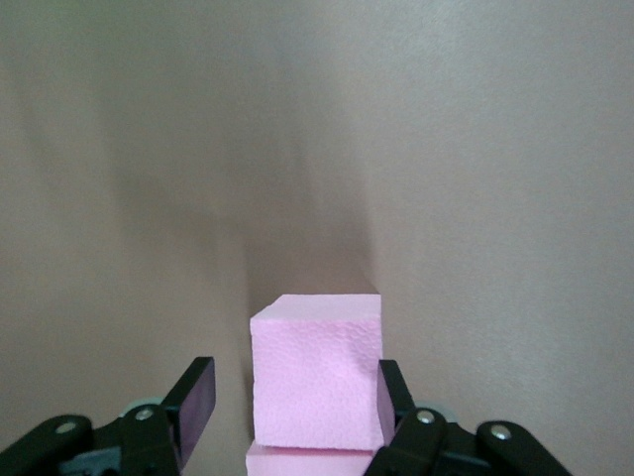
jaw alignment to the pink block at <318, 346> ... 1.0 centimetres right, 1.8 centimetres up
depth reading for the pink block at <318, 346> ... 16.4 centimetres
